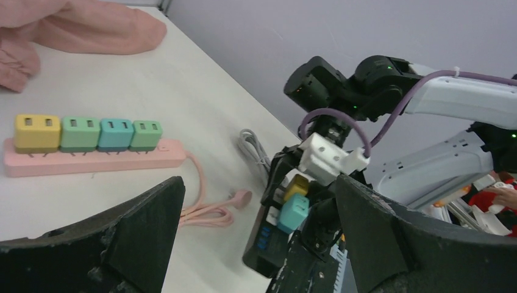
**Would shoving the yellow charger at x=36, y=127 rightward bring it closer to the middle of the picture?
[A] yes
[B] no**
[A] yes

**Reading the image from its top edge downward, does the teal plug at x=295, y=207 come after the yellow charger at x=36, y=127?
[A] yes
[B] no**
[A] yes

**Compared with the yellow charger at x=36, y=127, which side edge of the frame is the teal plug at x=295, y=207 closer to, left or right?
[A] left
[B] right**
[B] right

